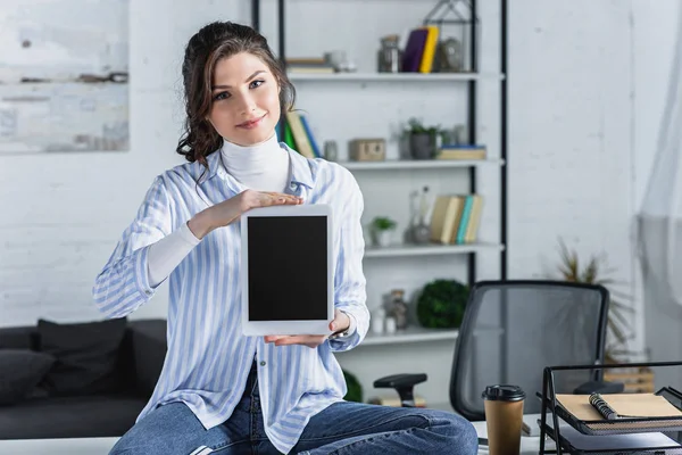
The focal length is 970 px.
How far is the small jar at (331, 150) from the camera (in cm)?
428.5
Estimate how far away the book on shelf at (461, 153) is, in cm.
439.8
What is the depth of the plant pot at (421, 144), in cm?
434.8
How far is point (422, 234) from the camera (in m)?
4.434
